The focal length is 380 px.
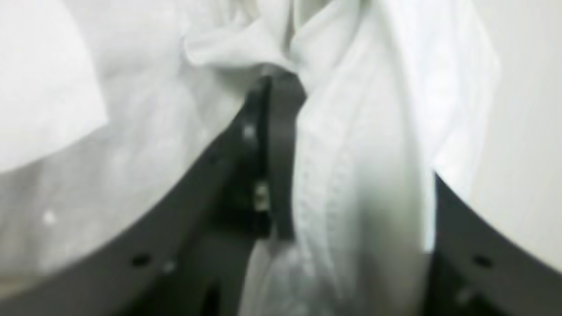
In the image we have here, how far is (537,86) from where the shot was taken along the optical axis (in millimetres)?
297

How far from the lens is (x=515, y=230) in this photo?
0.31 metres

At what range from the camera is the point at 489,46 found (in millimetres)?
263

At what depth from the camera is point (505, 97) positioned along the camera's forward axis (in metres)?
0.28

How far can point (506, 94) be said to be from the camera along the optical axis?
0.28 m

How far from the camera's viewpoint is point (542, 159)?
31.7cm

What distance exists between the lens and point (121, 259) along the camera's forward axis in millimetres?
63

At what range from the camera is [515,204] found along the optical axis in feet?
1.01

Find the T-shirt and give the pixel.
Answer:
(26, 82)
